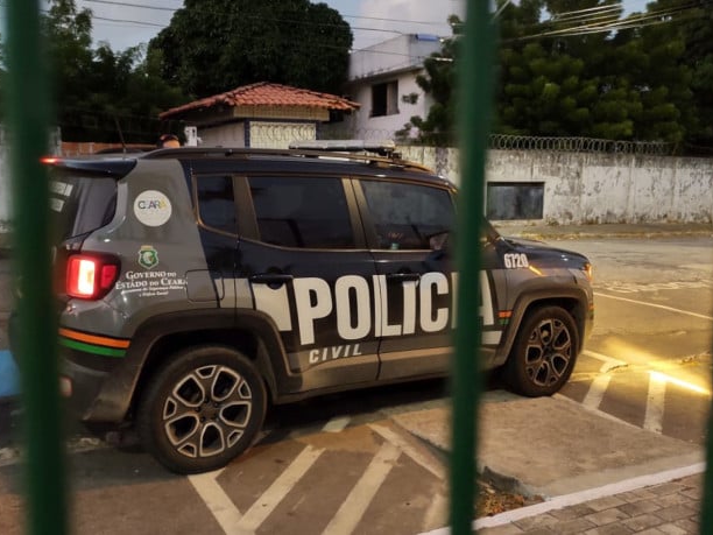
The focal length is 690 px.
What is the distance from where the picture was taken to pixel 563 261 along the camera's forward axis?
17.6 ft

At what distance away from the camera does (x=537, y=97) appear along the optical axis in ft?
71.6

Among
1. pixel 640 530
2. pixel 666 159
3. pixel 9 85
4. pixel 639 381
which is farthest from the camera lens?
pixel 666 159

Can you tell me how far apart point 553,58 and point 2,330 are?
19684mm

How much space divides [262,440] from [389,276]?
130 cm

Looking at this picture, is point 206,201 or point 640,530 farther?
point 206,201

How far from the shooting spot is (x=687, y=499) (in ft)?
11.2

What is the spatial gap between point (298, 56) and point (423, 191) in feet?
72.9

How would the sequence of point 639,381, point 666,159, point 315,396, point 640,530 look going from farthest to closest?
point 666,159 > point 639,381 > point 315,396 > point 640,530

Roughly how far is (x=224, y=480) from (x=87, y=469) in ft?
2.60

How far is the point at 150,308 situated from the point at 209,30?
24.1 m

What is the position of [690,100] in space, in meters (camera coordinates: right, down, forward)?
(12.04, -6.02, 25.50)

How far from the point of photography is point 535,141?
20.3m

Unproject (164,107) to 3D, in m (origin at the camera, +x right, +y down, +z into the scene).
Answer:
(-5.95, -4.96, 21.28)

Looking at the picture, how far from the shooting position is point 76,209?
3.68m

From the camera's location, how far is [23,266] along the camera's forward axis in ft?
2.62

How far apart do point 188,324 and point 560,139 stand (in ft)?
61.6

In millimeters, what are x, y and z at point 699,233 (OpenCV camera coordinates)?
(10544, -1040, 21740)

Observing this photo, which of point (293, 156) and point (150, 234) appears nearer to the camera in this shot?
point (150, 234)

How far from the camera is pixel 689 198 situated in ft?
78.1

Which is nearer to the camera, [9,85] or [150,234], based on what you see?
[9,85]

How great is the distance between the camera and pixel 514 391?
530 centimetres

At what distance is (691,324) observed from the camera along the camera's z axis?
8356 mm
